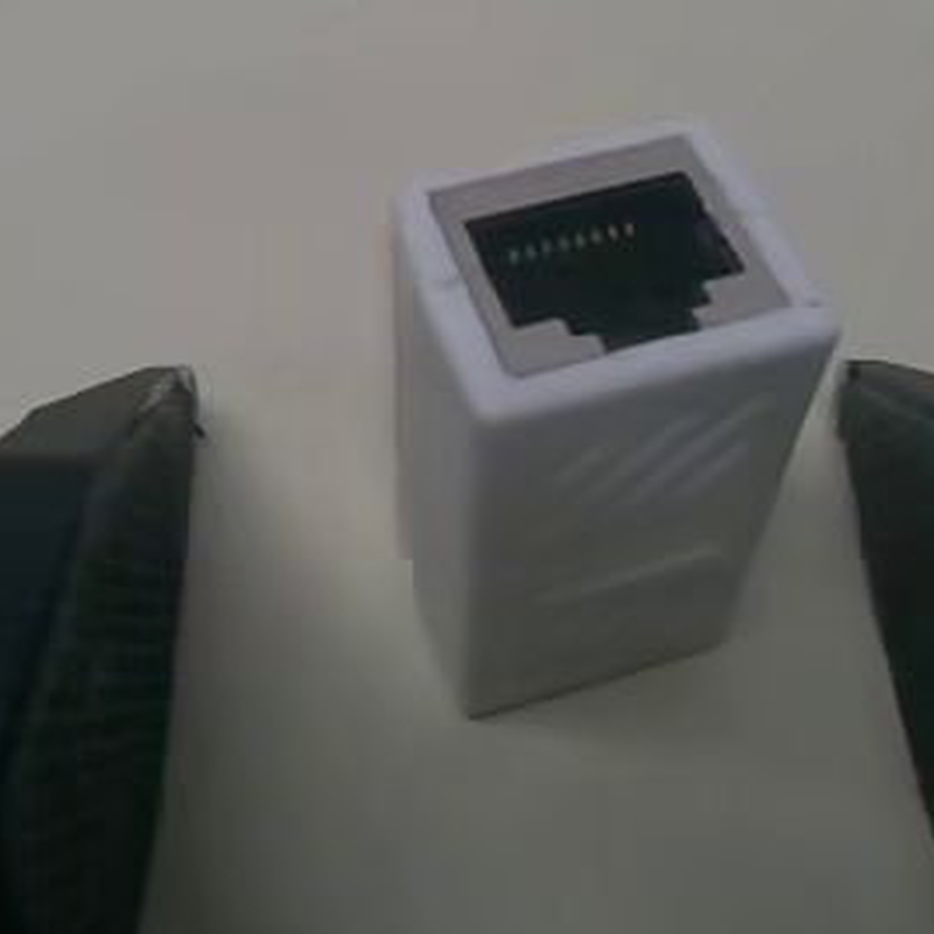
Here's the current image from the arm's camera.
To grasp the white coupler, the gripper must open about 2.7 cm.
